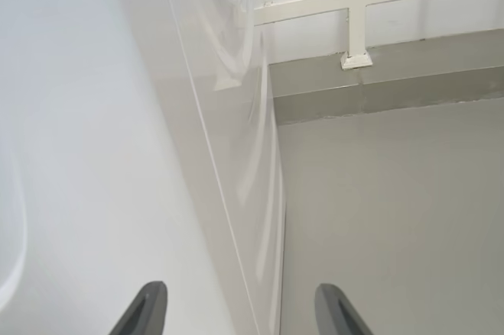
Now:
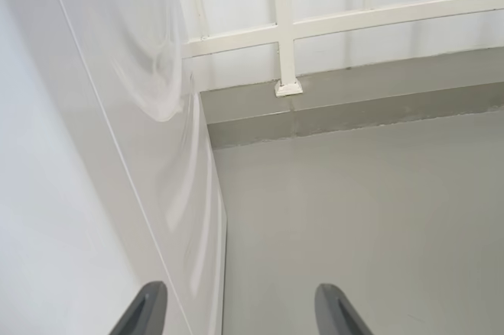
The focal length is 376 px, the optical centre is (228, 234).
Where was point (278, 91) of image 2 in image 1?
[345, 63]
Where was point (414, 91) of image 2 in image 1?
[501, 65]
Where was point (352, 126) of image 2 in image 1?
[426, 103]
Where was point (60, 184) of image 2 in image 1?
[130, 133]
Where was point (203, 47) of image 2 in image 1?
[264, 14]
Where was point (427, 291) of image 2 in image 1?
out of view
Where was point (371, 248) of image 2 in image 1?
[451, 239]
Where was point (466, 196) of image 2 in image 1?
out of view
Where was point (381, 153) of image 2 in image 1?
[460, 134]
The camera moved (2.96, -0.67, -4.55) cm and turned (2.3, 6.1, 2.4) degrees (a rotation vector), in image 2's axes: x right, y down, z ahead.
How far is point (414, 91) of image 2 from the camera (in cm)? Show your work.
In image 1: (501, 65)
Lens distortion: too large to triangulate
Depth ≈ 87.0 cm
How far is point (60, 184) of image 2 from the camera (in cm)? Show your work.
In image 1: (130, 133)
Lens distortion: small
Without the rotation = (130, 133) rotated by (-2.3, -6.1, -2.4) degrees = (83, 151)
Disparity in y = 151 - 184 = -33 px
Pixels from centre = 151 - 234 = -83 px
Depth = (focal length × move down - pixels from centre × move ahead) / disparity = (376 × (-0.67) - (-83) × (-4.55)) / (-33) = (-251.92 - 377.65) / (-33) = -629.57 / (-33) = 19.1 cm
